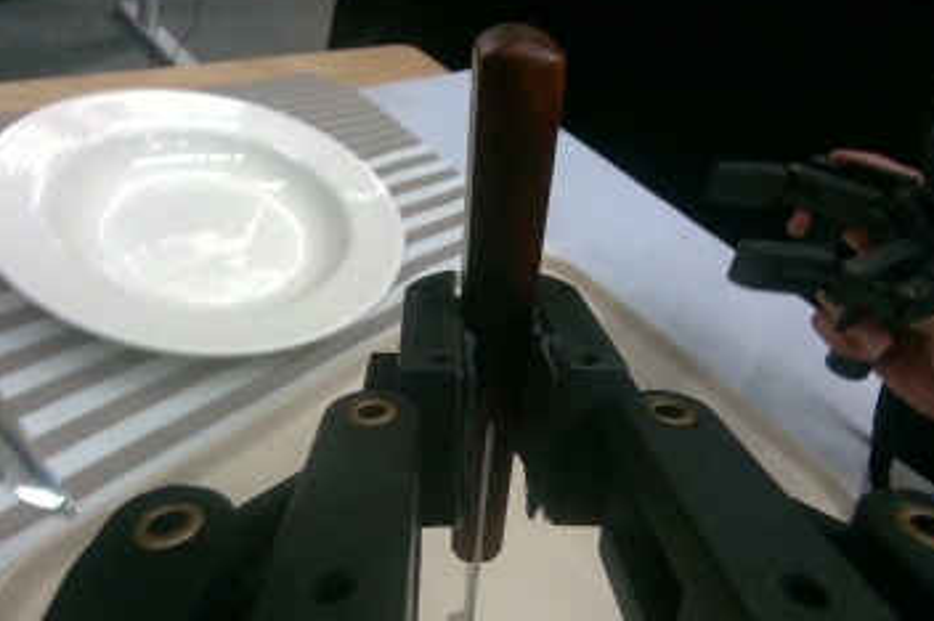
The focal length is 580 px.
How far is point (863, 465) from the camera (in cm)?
40.2
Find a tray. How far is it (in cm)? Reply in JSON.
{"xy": [529, 590], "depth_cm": 25.4}
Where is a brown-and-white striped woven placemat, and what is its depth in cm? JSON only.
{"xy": [120, 410], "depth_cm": 24.9}
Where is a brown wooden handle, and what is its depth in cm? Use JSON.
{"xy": [516, 57], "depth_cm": 7.2}
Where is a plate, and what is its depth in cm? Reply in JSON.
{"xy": [187, 224], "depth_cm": 32.8}
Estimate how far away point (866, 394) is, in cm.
46.4
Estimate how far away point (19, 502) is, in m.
0.212
